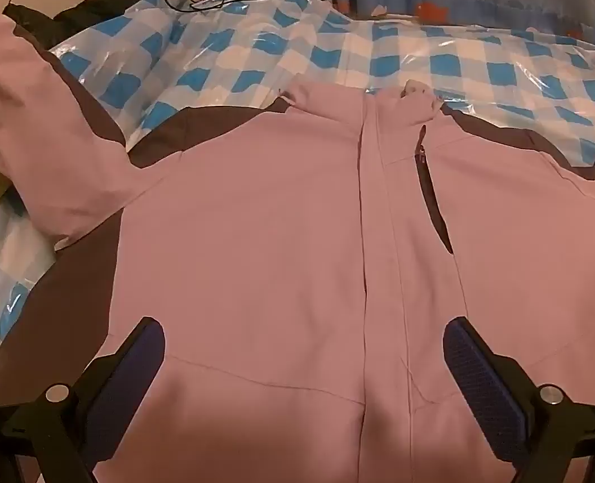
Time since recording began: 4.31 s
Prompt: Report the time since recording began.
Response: 4.31 s

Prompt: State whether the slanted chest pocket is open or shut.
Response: The chest pocket is open, showing a dark gap.

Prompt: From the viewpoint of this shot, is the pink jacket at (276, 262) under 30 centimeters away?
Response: Yes.

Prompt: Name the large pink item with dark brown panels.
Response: It is a jacket.

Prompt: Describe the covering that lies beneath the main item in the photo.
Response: It is a shiny blue and white checked covering that looks like plastic.

